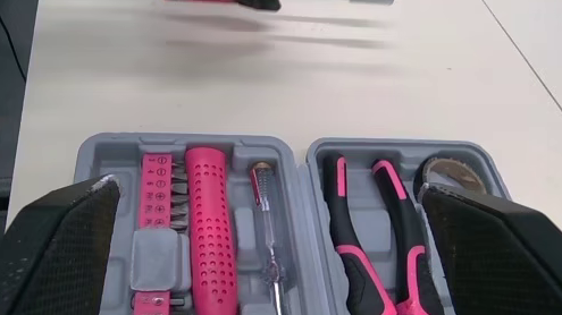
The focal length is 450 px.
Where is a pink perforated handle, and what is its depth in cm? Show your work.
Location: (211, 238)
Opposite edges: (190, 241), (231, 239)
Apparent size = sqrt((231 - 190)**2 + (241 - 239)**2) = 41 px
Real size ~ 2.1 cm
Depth = focal length * real size / apparent size = 450 * 2.1 / 41 = 23.0 cm
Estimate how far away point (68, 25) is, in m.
0.322
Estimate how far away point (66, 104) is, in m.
0.280
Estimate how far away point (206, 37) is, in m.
0.330
